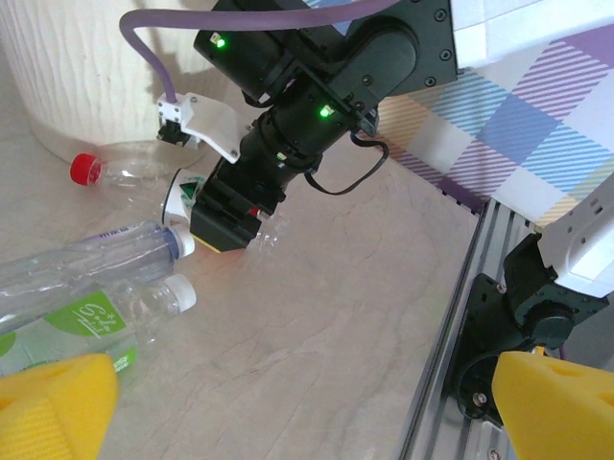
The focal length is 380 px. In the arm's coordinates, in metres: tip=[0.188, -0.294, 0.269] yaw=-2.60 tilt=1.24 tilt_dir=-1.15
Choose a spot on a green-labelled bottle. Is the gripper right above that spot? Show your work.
Green-labelled bottle: at (66, 322)
Where the gripper would land: below the image
Gap right in the image ≈ -0.112 m
Gap up in the image ≈ 0.098 m
Image right, in the arm's axes = (cos(yaw), sin(yaw)) = (cos(-2.60), sin(-2.60)) = (-0.857, -0.516)
Image up, in the arm's axes = (-sin(yaw), cos(yaw)) = (0.516, -0.857)
Move = gap right × image right + gap up × image up = -0.112 × (-0.857, -0.516) + 0.098 × (0.516, -0.857) = (0.147, -0.026) m
New position = tip + move = (0.188, -0.294) + (0.147, -0.026) = (0.335, -0.320) m
Length of the move = √(0.147² + (-0.026)²) = 0.149 m
Lined up (within 0.02 m)? 0.149 ≥ 0.02, so no
